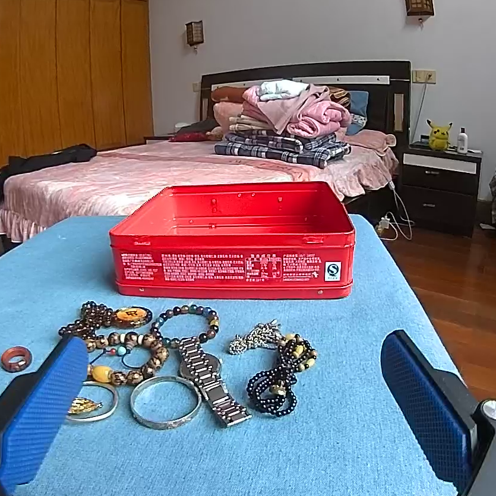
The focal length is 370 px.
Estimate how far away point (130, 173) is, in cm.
136.6
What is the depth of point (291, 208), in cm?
55.1
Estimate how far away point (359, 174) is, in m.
1.80
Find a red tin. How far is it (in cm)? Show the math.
Location: (234, 242)
Opposite edges: (110, 242), (354, 239)
Size in pixels = √((354 - 110)² + (242 - 239)²) = 244 px
Actual size ≈ 23.8 cm
Depth = focal length × actual size / size in pixels = 370 × 23.8 / 244 = 36.1 cm
